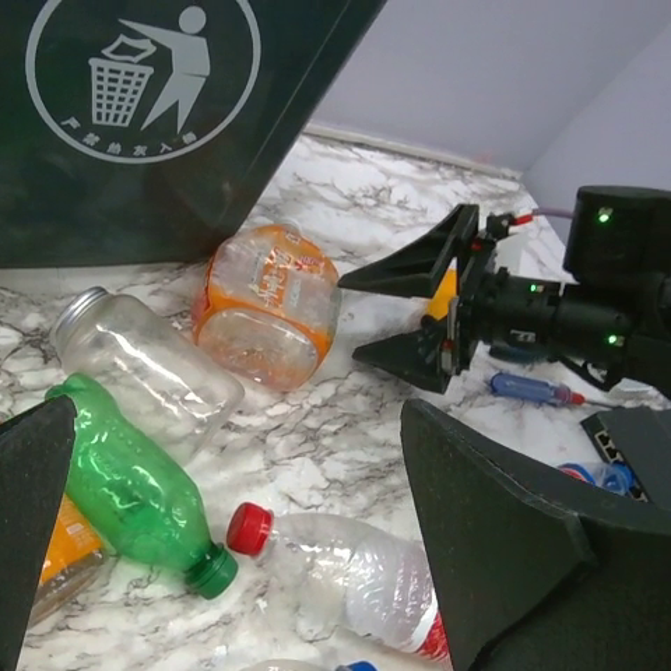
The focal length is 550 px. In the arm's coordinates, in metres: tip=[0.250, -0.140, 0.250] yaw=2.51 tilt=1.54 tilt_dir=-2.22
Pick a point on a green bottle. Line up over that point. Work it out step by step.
Green bottle: at (125, 489)
Spot straight below the gripper: (93, 600)
Offset right in the picture ~ 0.000 m
Offset up in the picture ~ 0.049 m
Picture right, in the arm's axes = (cos(yaw), sin(yaw)) = (cos(2.51), sin(2.51)) = (-0.807, 0.590)
Picture up, in the arm's axes = (-sin(yaw), cos(yaw)) = (-0.590, -0.807)
Move = offset right * picture right + offset up * picture up = 0.000 * (-0.807, 0.590) + 0.049 * (-0.590, -0.807) = (-0.029, -0.040) m
Target = tip + move = (0.250, -0.140) + (-0.029, -0.040) = (0.221, -0.180) m
Length of the move = sqrt((-0.029)**2 + (-0.040)**2) = 0.049 m
Lined up already (within 0.02 m)? 0.049 >= 0.02, so no
